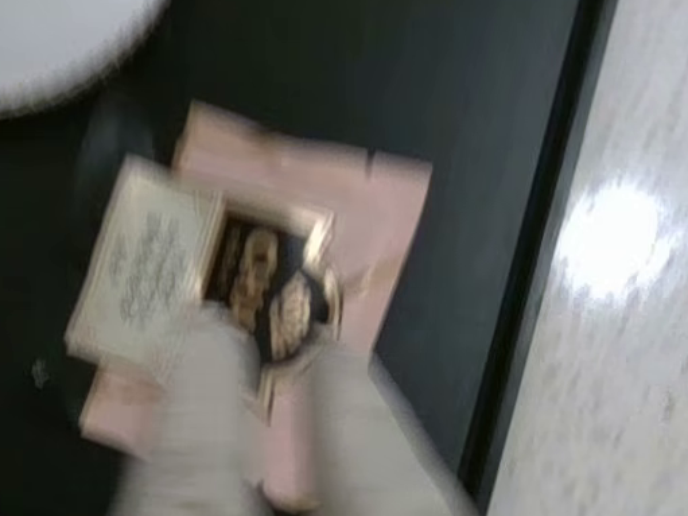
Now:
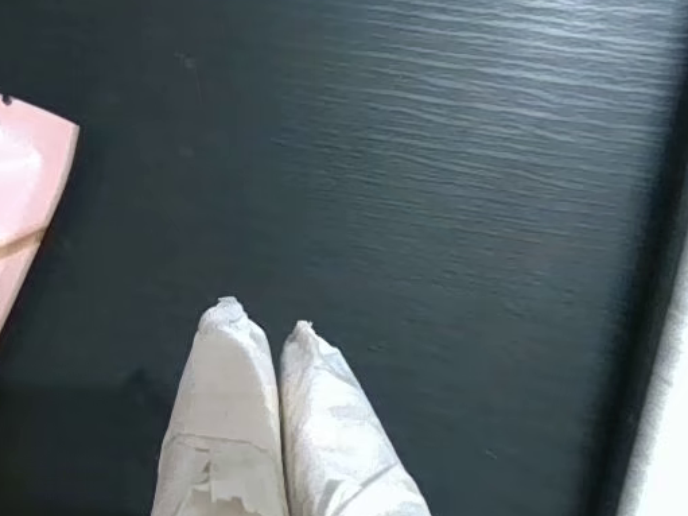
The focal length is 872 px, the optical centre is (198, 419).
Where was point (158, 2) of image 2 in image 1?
[171, 77]
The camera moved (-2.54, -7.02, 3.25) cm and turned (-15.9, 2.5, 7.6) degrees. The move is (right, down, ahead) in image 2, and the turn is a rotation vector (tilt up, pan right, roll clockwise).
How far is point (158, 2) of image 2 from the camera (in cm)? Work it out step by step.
In image 1: (171, 77)
Lens distortion: small
Without the rotation = (171, 77) rotated by (15.9, -2.5, -7.6) degrees = (54, -236)
Parallax in y = -236 − 2 = -238 px
Pixels from centre = -236 − 419 = -655 px
Depth = (focal length × move down − pixels from centre × move ahead) ÷ parallax = (872 × (-7.02) − (-655) × 3.25) ÷ (-238) = (-6121.44 − (-2128.75)) ÷ (-238) = -3992.69 ÷ (-238) = 16.8 cm
